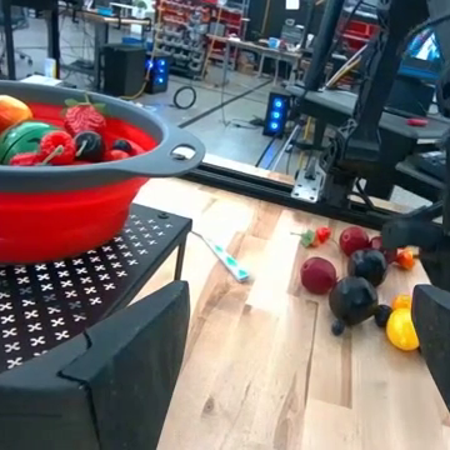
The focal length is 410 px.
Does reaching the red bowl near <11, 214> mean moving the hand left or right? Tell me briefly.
Relative to the gripper, the red bowl near <11, 214> is on the left.
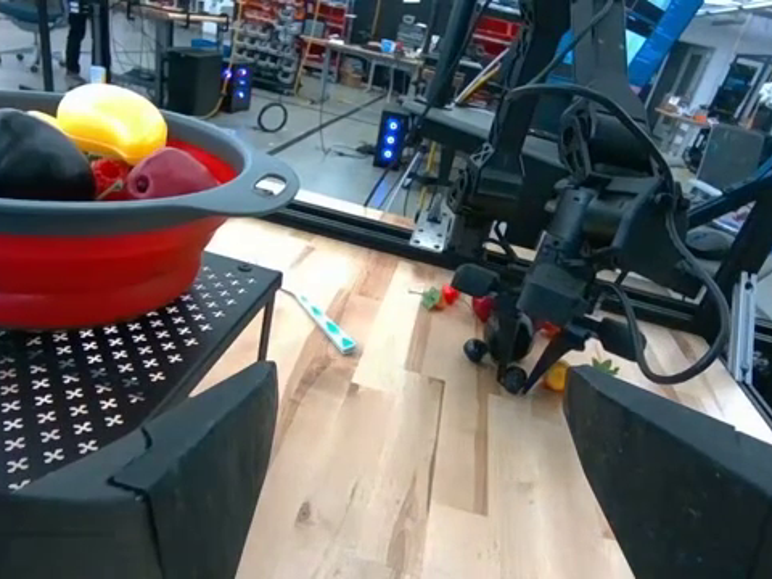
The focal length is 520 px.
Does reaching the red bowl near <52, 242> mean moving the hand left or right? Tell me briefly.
Relative to the gripper, the red bowl near <52, 242> is on the left.
